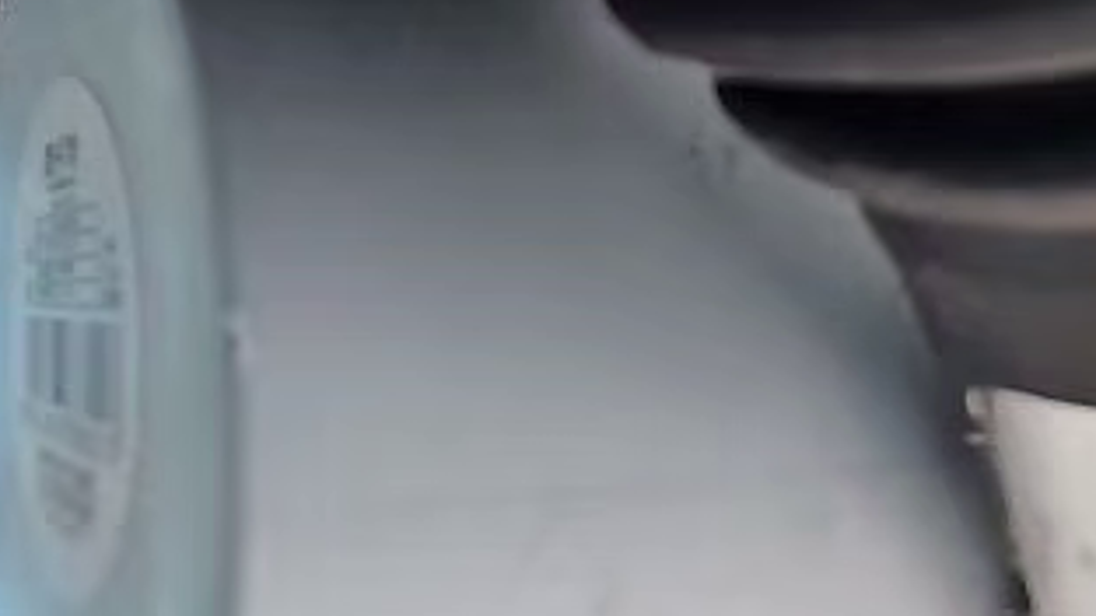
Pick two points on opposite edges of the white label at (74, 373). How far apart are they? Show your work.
Actual size ≈ 4.2 cm
Edges: (68, 78), (80, 596)
Size in the image = √((80 - 68)² + (596 - 78)²) = 518 px
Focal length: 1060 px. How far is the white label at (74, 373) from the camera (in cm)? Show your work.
Distance from the camera = focal length · actual size / size in the image = 1060 · 4.2 / 518 = 8.6 cm
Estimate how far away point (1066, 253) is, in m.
0.06
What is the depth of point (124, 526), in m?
0.08
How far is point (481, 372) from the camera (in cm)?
7.0
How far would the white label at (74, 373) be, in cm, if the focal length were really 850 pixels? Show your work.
Distance from the camera = focal length · actual size / size in the image = 850 · 4.2 / 518 = 6.9 cm
